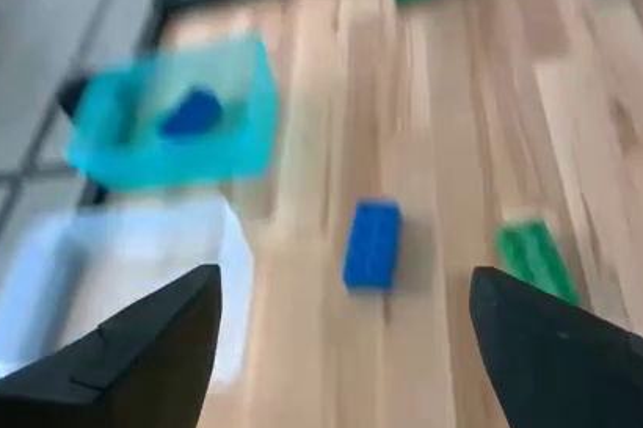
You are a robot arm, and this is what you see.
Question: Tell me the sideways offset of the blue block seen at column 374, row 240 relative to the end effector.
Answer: Right 1.3 in

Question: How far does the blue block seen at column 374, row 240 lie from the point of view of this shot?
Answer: 14.1 in

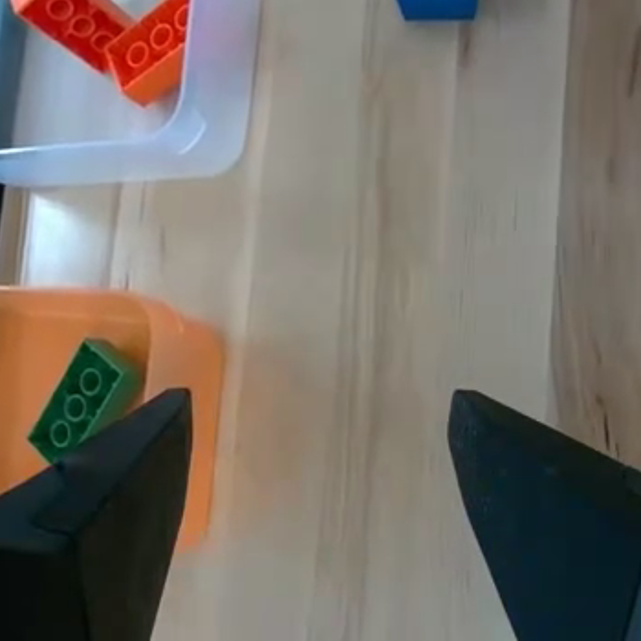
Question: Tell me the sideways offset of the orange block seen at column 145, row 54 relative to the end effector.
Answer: Left 3.2 in

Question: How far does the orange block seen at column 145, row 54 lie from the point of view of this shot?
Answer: 12.2 in

